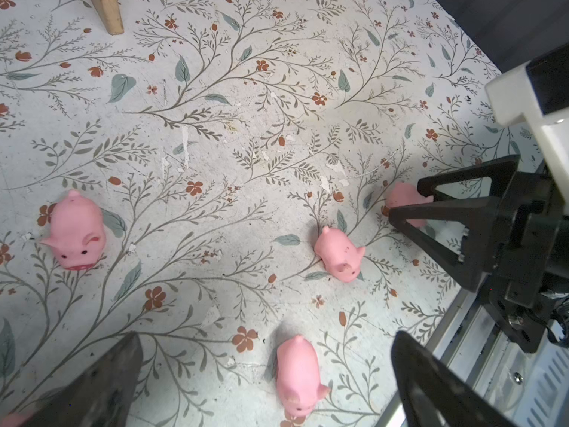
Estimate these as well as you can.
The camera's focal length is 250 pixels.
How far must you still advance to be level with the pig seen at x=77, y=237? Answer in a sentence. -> The pig seen at x=77, y=237 lies ahead of the gripper tips, along the gripper axis, by 7.8cm.
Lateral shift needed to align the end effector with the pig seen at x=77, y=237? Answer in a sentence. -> The side offset from the fingertips to the pig seen at x=77, y=237 works out to 12.1cm left.
